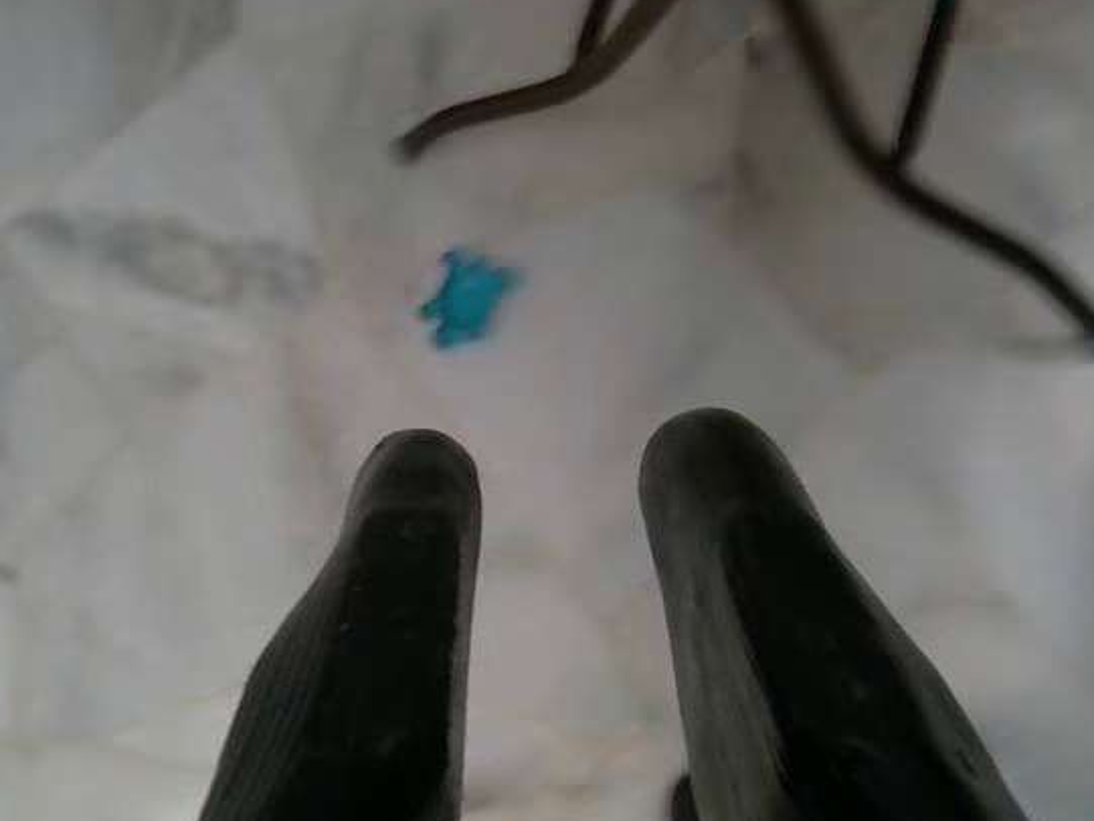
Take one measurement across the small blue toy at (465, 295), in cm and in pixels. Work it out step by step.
Physical size ≈ 9.8 cm
Edges: (441, 346), (486, 255)
Size in pixels = √((486 - 441)² + (346 - 255)²) = 102 px
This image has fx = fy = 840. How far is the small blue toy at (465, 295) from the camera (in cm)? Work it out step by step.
Distance = focal length × physical size / size in pixels = 840 × 9.8 / 102 = 80.7 cm
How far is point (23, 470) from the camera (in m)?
0.86
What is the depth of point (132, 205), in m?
0.89
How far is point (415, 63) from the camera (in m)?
0.86
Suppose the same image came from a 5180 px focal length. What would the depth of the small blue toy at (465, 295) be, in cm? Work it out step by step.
Distance = focal length × physical size / size in pixels = 5180 × 9.8 / 102 = 497.7 cm
